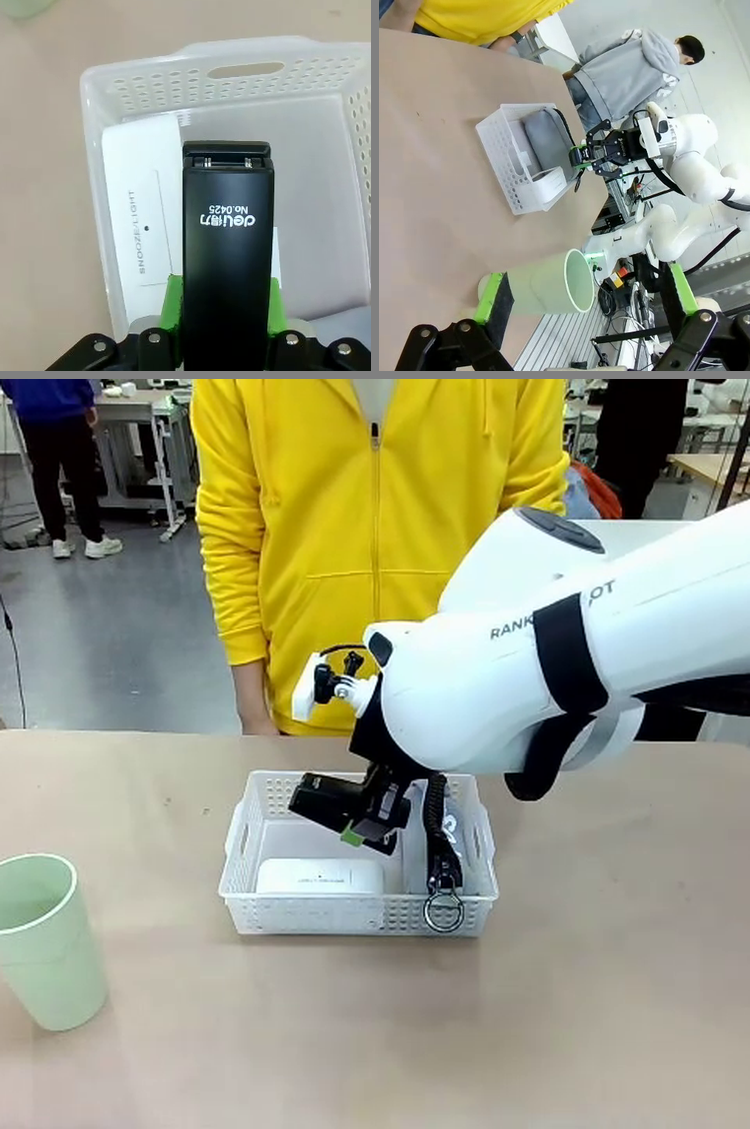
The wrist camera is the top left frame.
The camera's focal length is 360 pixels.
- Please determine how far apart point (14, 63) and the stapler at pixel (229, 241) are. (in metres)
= 0.308
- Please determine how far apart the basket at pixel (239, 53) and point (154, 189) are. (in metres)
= 0.093
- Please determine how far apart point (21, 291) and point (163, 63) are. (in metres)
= 0.226
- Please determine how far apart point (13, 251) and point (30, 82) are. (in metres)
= 0.156
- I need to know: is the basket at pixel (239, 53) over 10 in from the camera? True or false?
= False.
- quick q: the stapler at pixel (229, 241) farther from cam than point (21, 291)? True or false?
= False.
